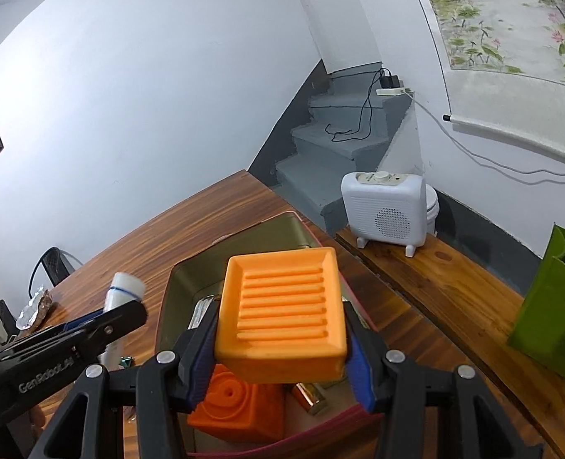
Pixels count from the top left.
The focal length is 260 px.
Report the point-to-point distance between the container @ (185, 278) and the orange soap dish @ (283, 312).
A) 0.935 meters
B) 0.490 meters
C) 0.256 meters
C
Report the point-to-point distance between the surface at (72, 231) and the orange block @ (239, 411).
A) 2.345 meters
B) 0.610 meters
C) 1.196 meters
A
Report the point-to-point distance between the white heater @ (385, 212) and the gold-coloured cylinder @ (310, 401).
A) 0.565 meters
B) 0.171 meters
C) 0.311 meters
A
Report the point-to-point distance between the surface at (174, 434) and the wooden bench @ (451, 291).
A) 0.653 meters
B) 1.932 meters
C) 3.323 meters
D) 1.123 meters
A
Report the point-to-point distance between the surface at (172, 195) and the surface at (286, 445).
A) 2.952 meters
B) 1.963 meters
B
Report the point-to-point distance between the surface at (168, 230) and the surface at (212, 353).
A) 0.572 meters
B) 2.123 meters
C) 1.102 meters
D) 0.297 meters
A
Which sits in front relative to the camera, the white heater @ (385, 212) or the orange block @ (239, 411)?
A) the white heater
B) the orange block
B
